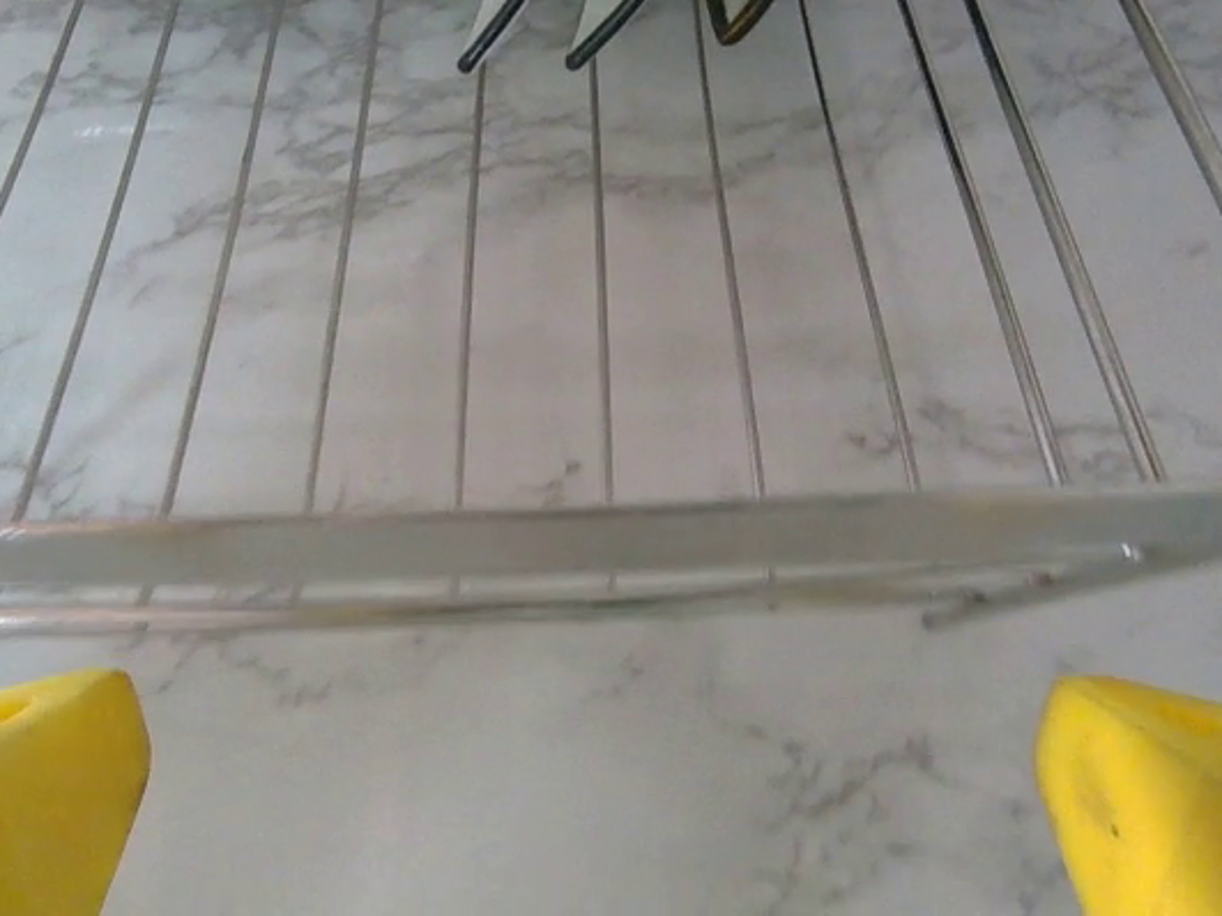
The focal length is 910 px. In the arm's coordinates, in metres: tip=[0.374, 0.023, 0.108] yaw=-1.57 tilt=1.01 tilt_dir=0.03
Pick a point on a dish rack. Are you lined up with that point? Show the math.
Dish rack: at (960, 553)
Where the gripper would land if lowered straight down: (612, 830)
Offset right in the image ≈ 0.036 m
Offset up in the image ≈ 0.012 m
Image right, in the arm's axes = (cos(yaw), sin(yaw)) = (cos(-1.57), sin(-1.57)) = (0.001, -1.000)
Image up, in the arm's axes = (-sin(yaw), cos(yaw)) = (1.000, 0.001)
Move = offset right × image right + offset up × image up = 0.036 × (0.001, -1.000) + 0.012 × (1.000, 0.001) = (0.012, -0.036) m
New position = tip + move = (0.374, 0.023) + (0.012, -0.036) = (0.386, -0.013) m
Length of the move = √(0.012² + (-0.036)²) = 0.038 m
Lined up (within 0.02 m)? 0.038 ≥ 0.02, so no
